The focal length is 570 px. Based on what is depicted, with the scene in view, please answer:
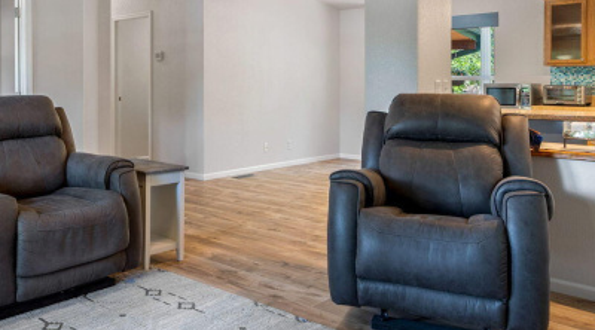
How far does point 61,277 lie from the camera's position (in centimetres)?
289

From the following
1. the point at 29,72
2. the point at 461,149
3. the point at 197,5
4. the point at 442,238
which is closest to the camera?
the point at 442,238

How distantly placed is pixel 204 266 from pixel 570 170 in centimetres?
213

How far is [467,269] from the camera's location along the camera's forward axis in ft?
8.49

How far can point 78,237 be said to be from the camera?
290 cm

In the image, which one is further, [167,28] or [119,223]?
[167,28]

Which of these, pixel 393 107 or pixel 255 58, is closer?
pixel 393 107

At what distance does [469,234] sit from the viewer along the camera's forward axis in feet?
8.49

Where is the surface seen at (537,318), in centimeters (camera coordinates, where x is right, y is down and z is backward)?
(93, 59, -259)

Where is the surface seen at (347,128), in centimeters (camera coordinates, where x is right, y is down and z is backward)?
(68, -57, -865)

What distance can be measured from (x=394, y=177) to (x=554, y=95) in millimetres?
4394

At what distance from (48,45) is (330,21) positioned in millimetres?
4695

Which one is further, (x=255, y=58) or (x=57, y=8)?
(x=255, y=58)

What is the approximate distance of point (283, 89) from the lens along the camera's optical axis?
759cm

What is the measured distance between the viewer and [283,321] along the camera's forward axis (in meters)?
2.90

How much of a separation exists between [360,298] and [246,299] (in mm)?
648

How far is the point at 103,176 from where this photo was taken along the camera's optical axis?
3.28 m

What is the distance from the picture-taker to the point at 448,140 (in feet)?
10.5

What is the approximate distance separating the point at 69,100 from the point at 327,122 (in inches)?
174

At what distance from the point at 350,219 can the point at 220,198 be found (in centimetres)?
301

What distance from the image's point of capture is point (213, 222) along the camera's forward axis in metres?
4.73

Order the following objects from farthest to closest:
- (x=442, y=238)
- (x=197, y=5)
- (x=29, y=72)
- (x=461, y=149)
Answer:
(x=197, y=5) > (x=29, y=72) > (x=461, y=149) > (x=442, y=238)

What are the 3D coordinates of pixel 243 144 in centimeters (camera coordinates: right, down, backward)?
(-70, -26, -708)
